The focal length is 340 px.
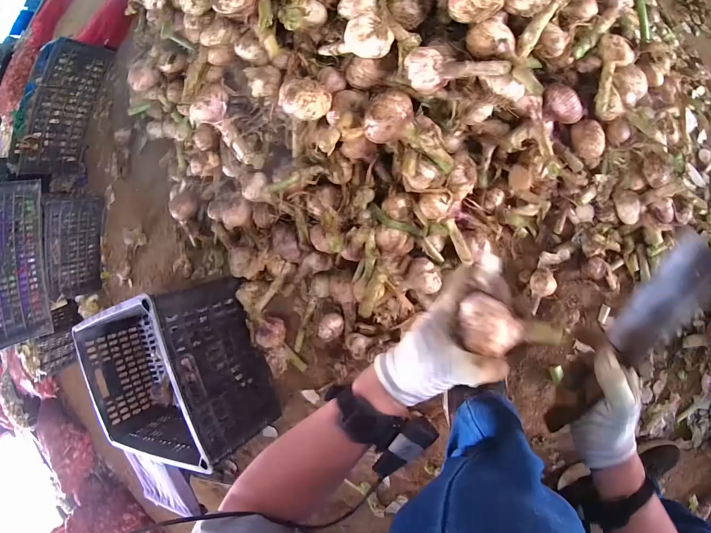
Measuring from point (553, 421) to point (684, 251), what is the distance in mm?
220

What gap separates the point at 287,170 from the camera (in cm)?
42.9

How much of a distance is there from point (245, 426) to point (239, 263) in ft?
0.925

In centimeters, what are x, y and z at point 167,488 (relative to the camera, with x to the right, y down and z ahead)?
(-43.8, 47.8, 53.7)

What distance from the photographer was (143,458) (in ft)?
1.845

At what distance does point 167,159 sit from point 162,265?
0.265m

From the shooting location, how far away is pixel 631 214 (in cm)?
35.8

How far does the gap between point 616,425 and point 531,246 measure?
31.7 cm

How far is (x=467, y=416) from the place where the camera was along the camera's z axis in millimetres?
351

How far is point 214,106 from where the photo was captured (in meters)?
0.383

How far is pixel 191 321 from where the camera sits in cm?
46.9

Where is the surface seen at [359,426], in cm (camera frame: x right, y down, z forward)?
(0.2, 14.2, 27.5)

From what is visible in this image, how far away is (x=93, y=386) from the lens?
0.551 meters

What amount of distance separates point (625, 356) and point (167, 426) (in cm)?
85.1

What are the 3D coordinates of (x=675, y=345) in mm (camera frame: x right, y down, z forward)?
(526, 114, 347)

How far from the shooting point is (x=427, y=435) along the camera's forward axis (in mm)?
271

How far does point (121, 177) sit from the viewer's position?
0.727m
